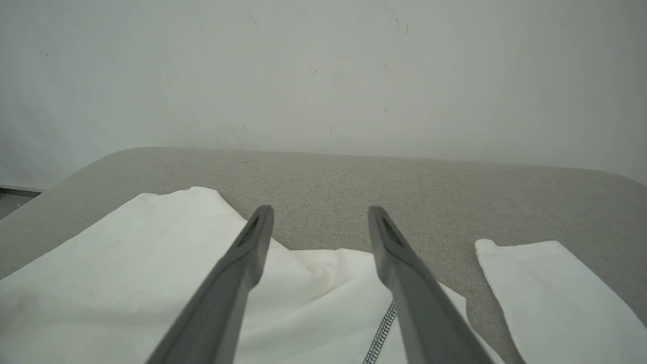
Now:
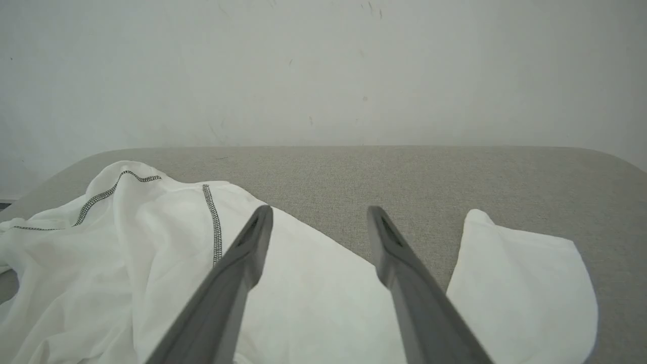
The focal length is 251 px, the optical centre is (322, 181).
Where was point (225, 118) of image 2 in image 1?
[246, 122]
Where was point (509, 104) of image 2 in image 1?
[530, 122]
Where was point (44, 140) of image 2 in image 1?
[70, 133]
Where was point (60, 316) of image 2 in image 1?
[91, 308]
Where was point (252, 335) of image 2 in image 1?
[277, 339]
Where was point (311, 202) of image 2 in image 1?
[332, 211]
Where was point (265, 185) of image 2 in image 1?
[287, 191]
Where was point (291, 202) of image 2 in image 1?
[313, 210]
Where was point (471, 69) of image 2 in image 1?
[493, 86]
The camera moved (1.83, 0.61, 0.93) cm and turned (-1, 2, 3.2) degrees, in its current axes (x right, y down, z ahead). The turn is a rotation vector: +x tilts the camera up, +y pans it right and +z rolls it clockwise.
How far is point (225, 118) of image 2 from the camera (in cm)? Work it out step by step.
Match in image 1: (246, 122)
Lens distortion: small
With the camera's turn undone = (246, 122) rotated by (1, -2, -3.2) degrees = (233, 121)
Disparity in x = 233 − 225 = 8 px, too small to triangulate
Estimated depth ≈ 63.2 cm
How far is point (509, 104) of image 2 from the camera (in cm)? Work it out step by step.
Match in image 1: (530, 122)
Lens distortion: small
With the camera's turn undone = (530, 122) rotated by (1, -2, -3.2) degrees = (513, 108)
Disparity in x = 513 − 509 = 4 px, too small to triangulate
Estimated depth ≈ 51.5 cm
